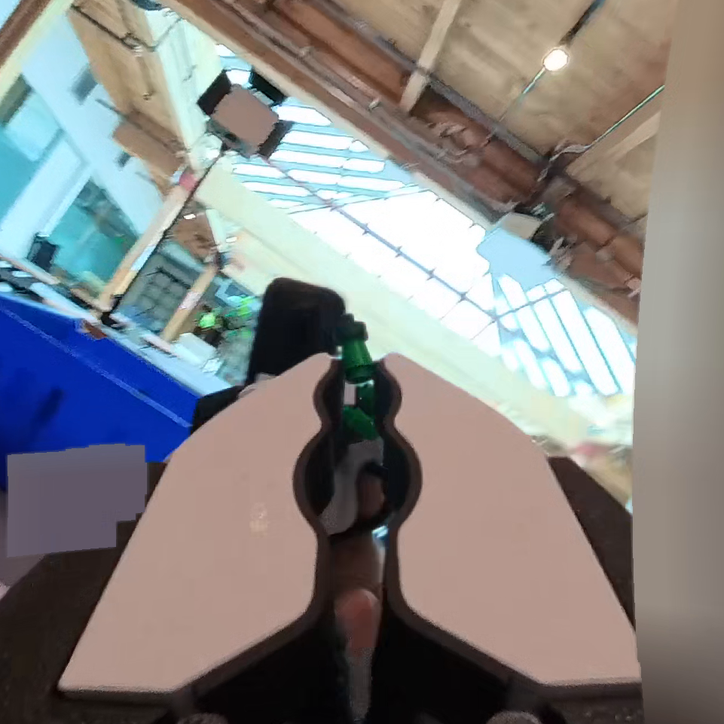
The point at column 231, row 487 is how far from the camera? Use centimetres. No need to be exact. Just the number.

9

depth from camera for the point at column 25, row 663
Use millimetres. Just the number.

64

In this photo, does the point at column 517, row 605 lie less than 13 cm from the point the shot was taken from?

Yes

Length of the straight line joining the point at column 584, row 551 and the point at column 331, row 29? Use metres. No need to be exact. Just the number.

4.92

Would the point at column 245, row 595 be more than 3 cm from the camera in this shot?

Yes

